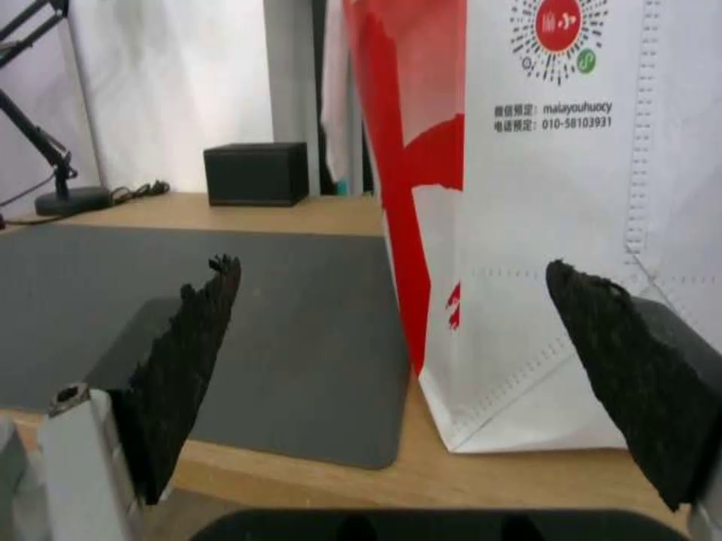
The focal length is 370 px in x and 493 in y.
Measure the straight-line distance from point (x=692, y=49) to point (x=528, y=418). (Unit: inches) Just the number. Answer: 7.0
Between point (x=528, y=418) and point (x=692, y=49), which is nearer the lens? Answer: point (x=692, y=49)
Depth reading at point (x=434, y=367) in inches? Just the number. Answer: 9.8
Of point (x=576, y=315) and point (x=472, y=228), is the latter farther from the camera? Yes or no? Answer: Yes.
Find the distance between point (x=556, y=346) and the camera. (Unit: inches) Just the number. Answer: 8.9
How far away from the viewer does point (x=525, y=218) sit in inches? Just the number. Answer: 8.5
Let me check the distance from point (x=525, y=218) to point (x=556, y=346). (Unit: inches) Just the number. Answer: 2.5
